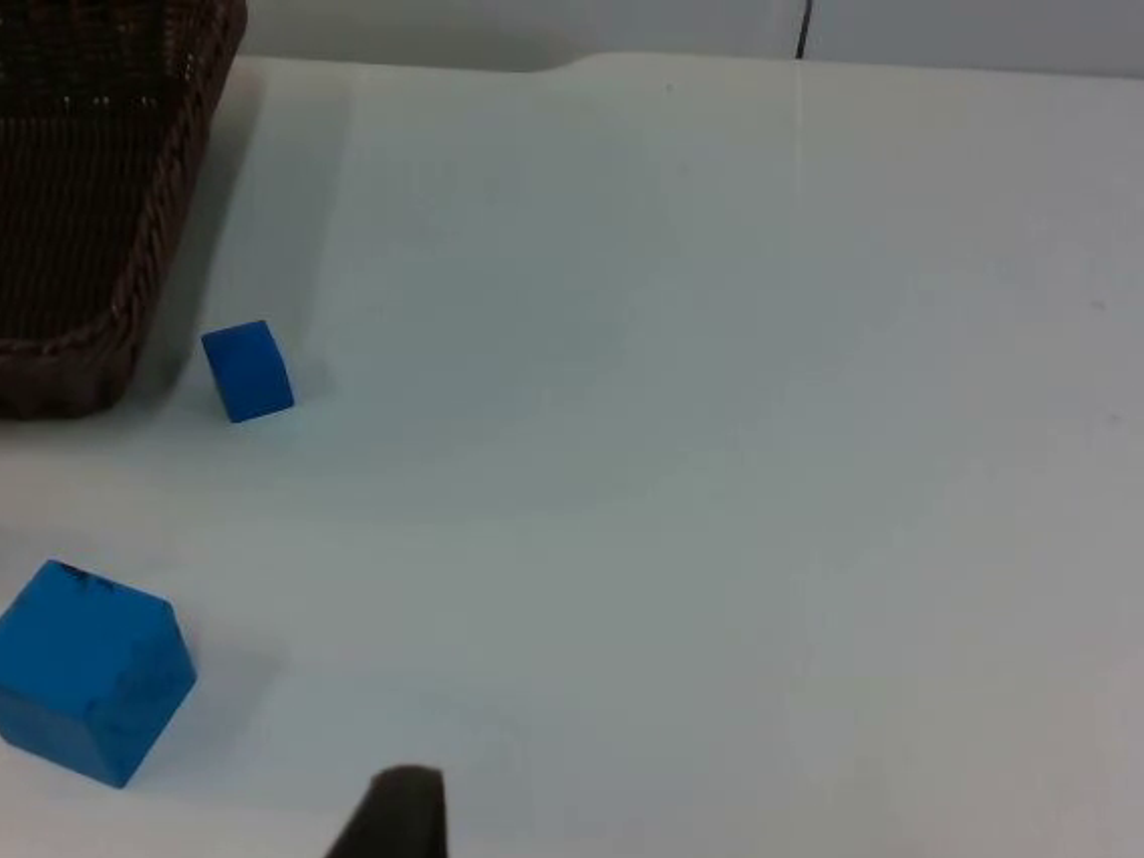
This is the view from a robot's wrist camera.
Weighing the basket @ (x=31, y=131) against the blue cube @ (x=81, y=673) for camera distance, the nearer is the blue cube.
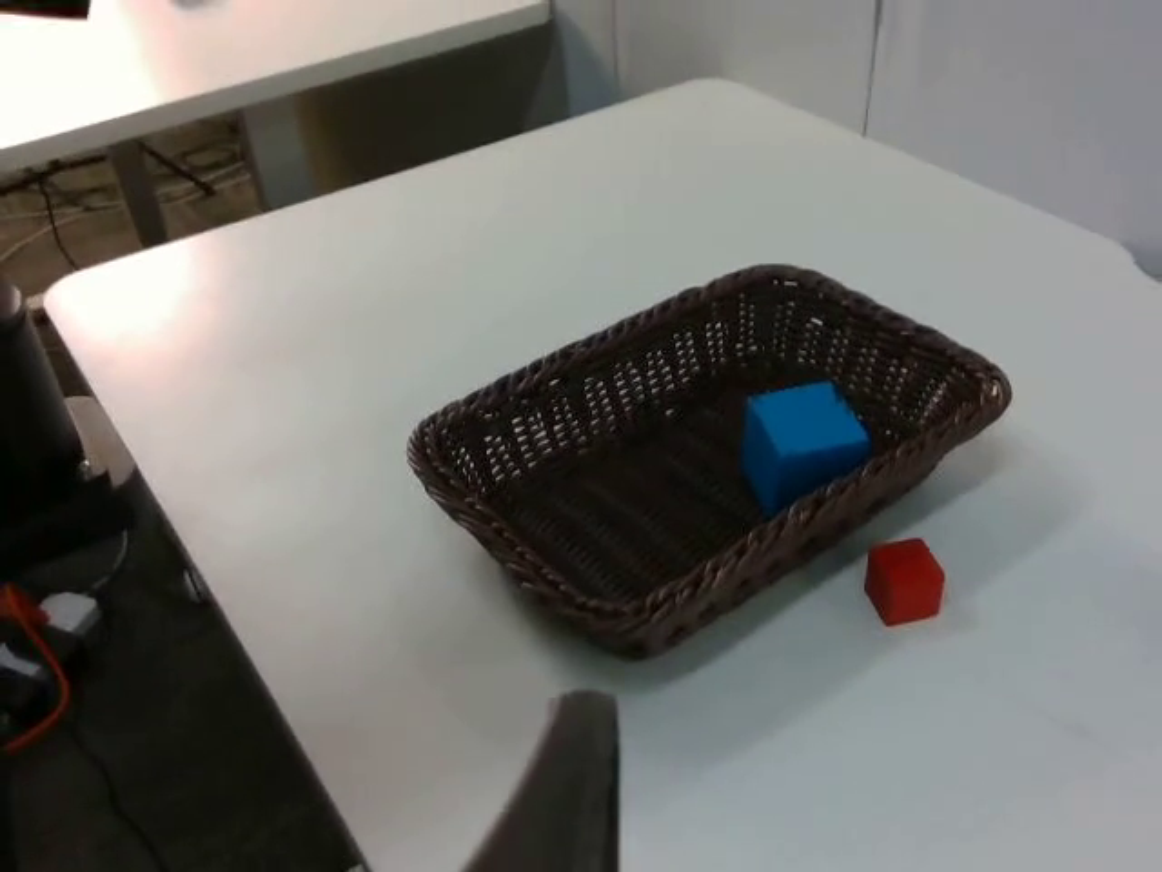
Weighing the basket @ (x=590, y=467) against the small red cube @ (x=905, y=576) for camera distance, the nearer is the small red cube.
